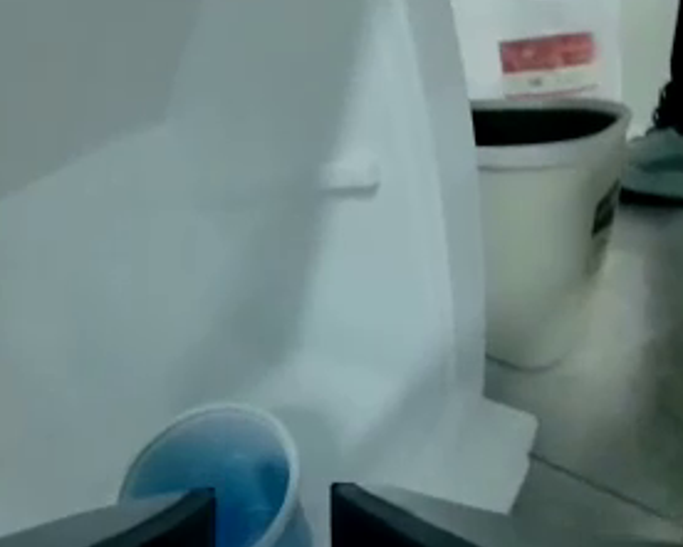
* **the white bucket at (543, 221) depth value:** 269 mm
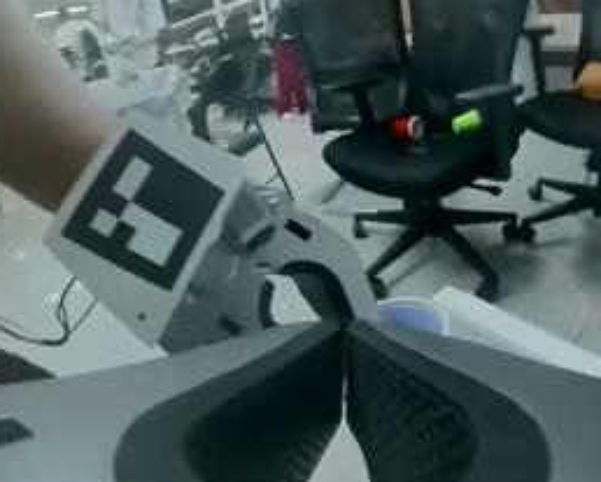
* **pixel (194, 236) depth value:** 156 mm
